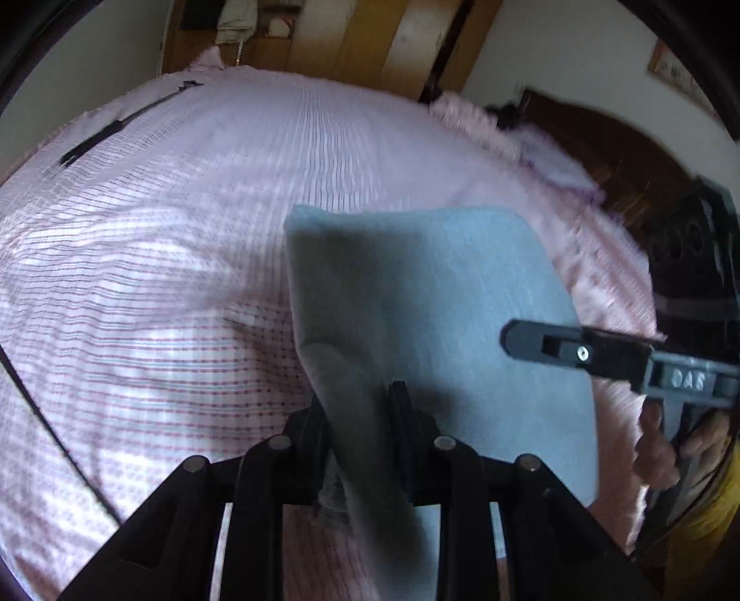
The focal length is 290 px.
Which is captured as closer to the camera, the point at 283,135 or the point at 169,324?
the point at 169,324

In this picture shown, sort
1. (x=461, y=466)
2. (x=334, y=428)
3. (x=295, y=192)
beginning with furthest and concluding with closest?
(x=295, y=192), (x=334, y=428), (x=461, y=466)

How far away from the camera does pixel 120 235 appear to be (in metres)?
0.17

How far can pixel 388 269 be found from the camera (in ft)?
0.56

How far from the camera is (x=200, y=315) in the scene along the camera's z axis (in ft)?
0.51

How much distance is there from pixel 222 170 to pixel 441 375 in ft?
0.98

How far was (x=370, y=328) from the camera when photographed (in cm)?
15.5

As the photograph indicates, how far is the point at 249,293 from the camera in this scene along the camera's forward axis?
180 mm

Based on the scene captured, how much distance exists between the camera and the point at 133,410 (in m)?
0.11

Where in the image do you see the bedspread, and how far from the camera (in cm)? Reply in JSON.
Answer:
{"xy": [162, 241], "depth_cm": 17.9}

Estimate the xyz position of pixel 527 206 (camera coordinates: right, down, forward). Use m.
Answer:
(0.376, -0.240, 0.516)

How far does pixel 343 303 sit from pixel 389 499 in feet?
0.34

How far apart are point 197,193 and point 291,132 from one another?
24.8 centimetres

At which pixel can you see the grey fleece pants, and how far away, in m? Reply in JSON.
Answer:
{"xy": [416, 296], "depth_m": 0.165}

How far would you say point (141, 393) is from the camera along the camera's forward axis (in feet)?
0.39

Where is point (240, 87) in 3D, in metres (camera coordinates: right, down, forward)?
(-0.348, -0.673, 0.580)

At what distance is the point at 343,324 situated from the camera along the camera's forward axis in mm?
150

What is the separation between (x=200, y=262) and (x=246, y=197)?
96 millimetres

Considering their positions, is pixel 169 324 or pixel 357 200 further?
pixel 357 200
